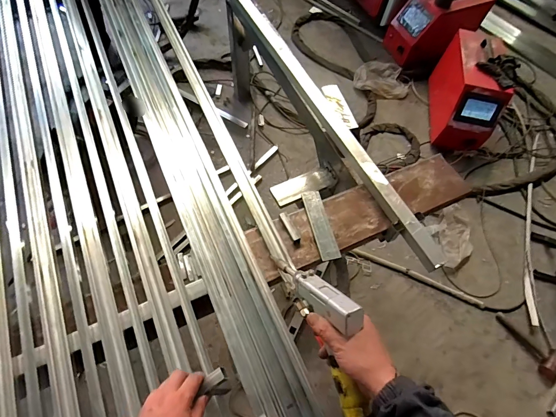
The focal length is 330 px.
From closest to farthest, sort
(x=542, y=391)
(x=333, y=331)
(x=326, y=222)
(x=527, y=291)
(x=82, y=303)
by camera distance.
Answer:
(x=333, y=331) → (x=82, y=303) → (x=326, y=222) → (x=542, y=391) → (x=527, y=291)

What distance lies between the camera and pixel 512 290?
1.51 m

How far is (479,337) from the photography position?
1.41 metres

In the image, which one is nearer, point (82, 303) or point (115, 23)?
point (82, 303)

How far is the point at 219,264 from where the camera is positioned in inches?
28.79

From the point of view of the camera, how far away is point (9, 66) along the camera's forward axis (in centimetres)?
100.2

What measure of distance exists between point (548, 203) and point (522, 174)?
0.642 feet

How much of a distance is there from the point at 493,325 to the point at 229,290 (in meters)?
1.30

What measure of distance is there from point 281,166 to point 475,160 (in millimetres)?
1029

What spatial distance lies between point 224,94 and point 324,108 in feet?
3.46

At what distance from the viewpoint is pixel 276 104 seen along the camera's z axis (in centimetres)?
193.4

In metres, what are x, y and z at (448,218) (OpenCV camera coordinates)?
(0.839, 0.049, 1.648)

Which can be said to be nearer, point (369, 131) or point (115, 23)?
point (115, 23)

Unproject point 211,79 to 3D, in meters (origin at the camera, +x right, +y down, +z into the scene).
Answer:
(-0.400, -0.780, 2.027)

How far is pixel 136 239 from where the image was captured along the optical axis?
77.1 centimetres

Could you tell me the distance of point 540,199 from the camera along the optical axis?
1.76m

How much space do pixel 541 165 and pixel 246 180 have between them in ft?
6.05

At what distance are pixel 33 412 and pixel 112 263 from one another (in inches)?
11.68

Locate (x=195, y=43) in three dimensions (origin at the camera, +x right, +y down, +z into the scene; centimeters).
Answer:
(-53.0, -107.0, 216.1)

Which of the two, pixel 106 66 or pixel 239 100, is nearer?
pixel 106 66

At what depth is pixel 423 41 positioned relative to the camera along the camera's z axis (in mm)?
2073

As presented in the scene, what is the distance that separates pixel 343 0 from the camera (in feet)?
7.57

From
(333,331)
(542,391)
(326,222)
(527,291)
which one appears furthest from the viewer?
(527,291)
